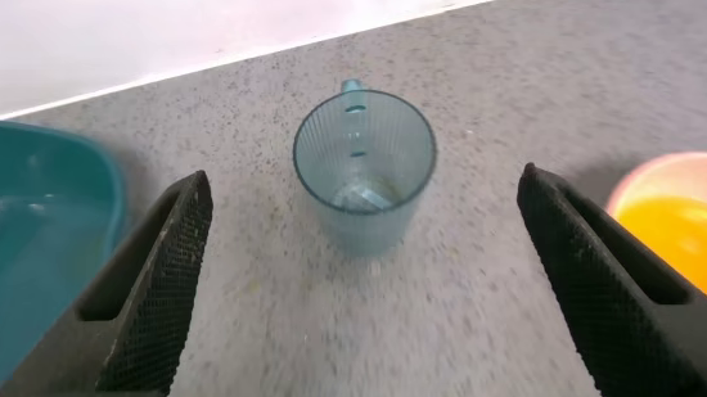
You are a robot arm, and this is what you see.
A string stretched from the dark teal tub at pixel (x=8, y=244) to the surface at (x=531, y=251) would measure 43.3 centimeters.
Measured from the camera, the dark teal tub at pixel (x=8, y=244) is 33.8 centimeters away.
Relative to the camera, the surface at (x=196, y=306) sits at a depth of 31.7 centimeters.
